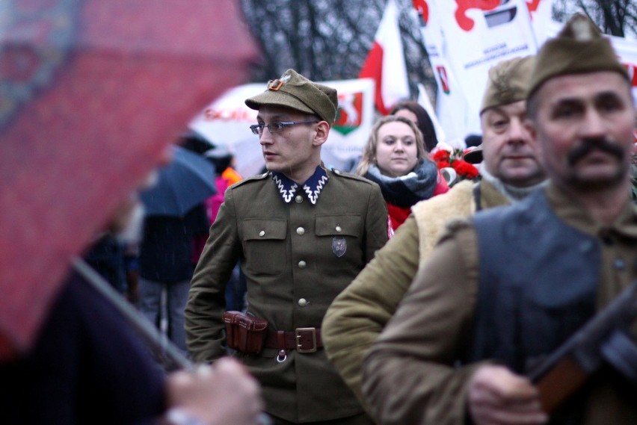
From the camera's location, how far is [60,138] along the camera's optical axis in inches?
56.4

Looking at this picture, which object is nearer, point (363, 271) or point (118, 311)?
point (118, 311)

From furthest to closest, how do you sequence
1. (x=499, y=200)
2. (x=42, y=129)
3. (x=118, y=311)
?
(x=499, y=200)
(x=118, y=311)
(x=42, y=129)

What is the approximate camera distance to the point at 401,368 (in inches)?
85.6

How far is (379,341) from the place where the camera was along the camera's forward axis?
2.29m

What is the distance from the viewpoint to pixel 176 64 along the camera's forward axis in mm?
1521

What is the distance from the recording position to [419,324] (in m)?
2.17

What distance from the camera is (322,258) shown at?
422 centimetres

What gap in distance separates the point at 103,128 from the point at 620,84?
141 cm

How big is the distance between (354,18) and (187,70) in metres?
24.6

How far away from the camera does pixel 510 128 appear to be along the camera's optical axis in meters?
3.01

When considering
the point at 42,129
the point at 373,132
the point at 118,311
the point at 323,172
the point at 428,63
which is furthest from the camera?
the point at 428,63

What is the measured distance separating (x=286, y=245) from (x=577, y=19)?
223cm

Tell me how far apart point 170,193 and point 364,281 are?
509 centimetres

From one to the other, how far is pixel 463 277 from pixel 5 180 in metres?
1.17

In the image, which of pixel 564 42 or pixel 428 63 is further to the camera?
pixel 428 63

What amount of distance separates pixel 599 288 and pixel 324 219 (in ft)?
7.83

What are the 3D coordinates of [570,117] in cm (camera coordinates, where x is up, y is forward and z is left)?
(25, 216, -66)

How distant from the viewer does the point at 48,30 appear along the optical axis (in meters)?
1.45

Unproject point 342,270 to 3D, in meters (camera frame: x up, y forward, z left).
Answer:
(-0.30, 4.23, -0.12)

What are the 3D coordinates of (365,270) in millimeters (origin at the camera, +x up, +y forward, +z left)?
(-216, 3070, -176)

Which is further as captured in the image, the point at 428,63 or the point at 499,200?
the point at 428,63

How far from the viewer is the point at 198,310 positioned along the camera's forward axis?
14.2 ft
